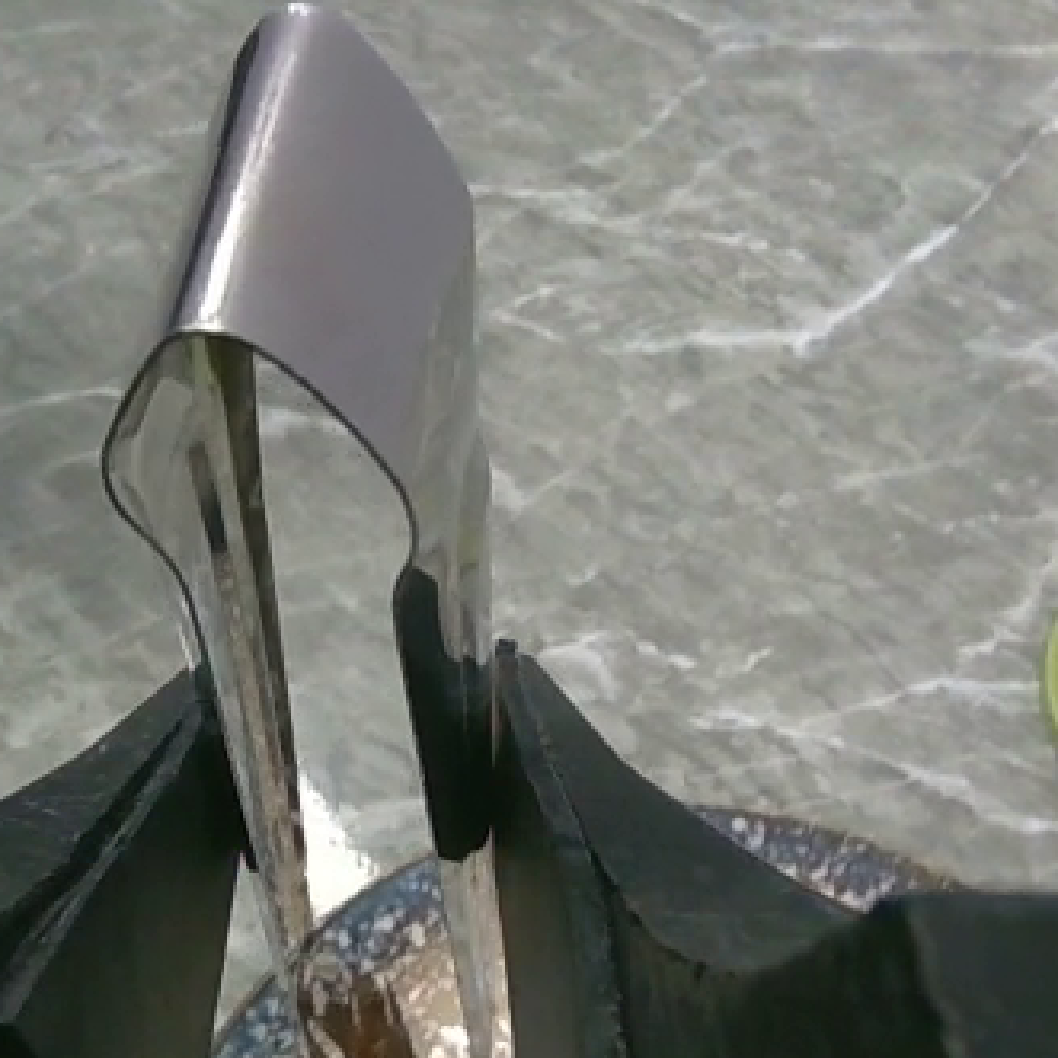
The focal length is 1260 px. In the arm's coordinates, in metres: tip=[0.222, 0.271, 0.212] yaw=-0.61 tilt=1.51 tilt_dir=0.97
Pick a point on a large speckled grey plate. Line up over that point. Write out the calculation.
Large speckled grey plate: pixel (391, 928)
Spot straight below the gripper: (365, 680)
Offset right in the image: about -0.004 m
Offset up in the image: about 0.034 m, ignoring height (the point only appears below the landing spot because of the viewpoint)
Image right, in the arm's axes = (cos(yaw), sin(yaw)) = (cos(-0.61), sin(-0.61)) = (0.820, -0.573)
Image up, in the arm's axes = (-sin(yaw), cos(yaw)) = (0.573, 0.820)
Move = offset right * image right + offset up * image up = -0.004 * (0.820, -0.573) + 0.034 * (0.573, 0.820) = (0.016, 0.030) m
Target = tip + move = (0.222, 0.271) + (0.016, 0.030) = (0.238, 0.301) m
Length of the move = sqrt(0.016^2 + 0.030^2) = 0.034 m
Lined up to begin with (within 0.02 m)? 0.034 >= 0.02, so no
